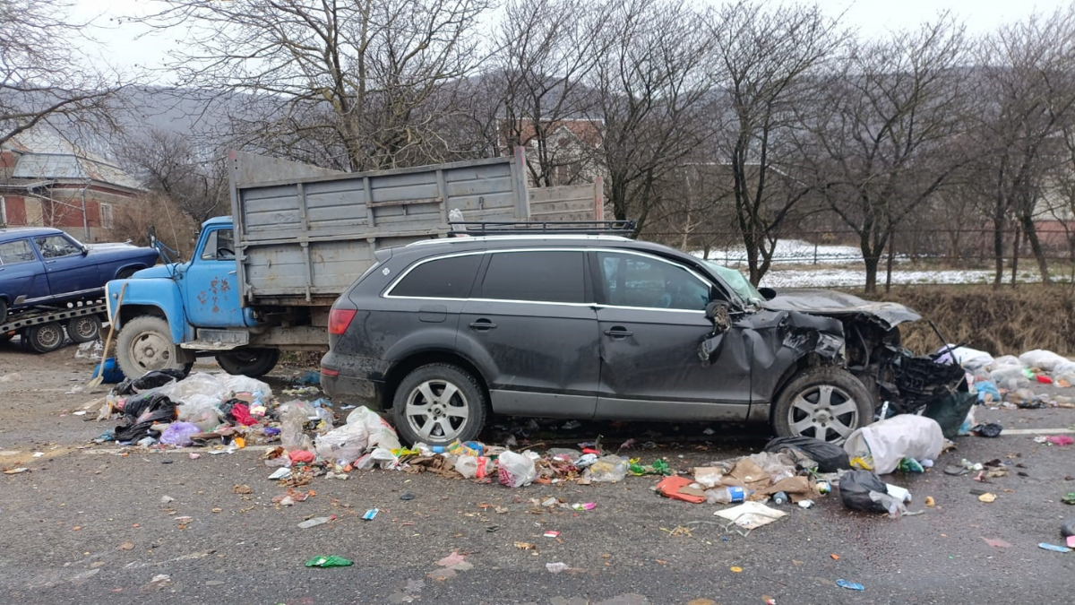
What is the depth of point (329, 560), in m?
3.703
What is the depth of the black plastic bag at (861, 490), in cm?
443.0
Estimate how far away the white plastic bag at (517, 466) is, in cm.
492.6
